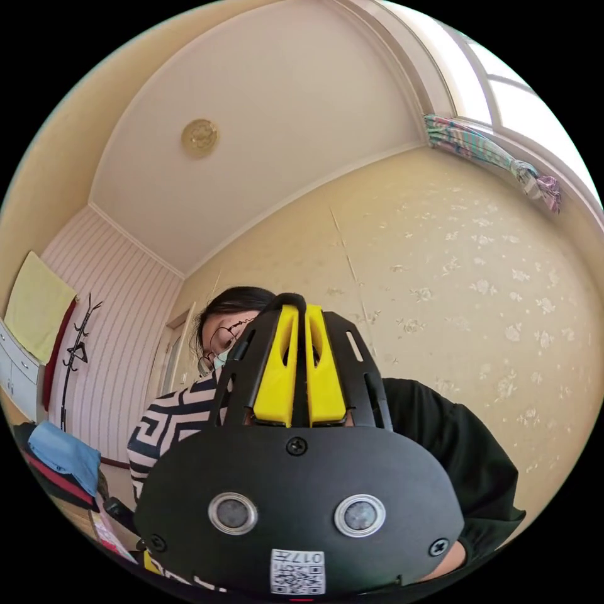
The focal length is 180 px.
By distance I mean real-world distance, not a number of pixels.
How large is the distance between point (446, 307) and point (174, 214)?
11.190 ft

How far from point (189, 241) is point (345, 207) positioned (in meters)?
2.657

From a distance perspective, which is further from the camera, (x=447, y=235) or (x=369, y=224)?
(x=369, y=224)

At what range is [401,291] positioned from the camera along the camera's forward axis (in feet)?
2.579

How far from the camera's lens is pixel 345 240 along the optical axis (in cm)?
116.4

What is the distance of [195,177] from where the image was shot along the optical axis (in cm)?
173.2

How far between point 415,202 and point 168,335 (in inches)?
149.40

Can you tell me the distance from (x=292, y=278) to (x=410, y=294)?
803mm

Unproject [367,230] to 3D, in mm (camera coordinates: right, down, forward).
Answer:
(421, -531, 1097)

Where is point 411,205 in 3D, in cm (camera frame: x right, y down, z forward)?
(73.8, -72.0, 98.4)

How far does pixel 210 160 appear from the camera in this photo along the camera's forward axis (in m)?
1.579

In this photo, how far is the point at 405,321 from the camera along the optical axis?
0.711m

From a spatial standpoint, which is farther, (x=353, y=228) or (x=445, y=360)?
(x=353, y=228)

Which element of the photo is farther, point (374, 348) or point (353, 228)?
point (353, 228)

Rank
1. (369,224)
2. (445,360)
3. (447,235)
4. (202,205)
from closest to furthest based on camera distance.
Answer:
(445,360)
(447,235)
(369,224)
(202,205)

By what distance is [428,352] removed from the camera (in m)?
0.593

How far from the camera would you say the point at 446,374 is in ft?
1.681

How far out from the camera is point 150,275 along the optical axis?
253.4cm

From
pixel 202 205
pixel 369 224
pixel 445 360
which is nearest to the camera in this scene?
pixel 445 360

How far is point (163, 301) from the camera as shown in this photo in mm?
2683

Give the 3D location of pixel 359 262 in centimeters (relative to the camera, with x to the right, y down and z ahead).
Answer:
(32.2, -27.6, 101.4)

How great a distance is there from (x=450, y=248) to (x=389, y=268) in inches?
14.38

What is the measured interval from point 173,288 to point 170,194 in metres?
1.790
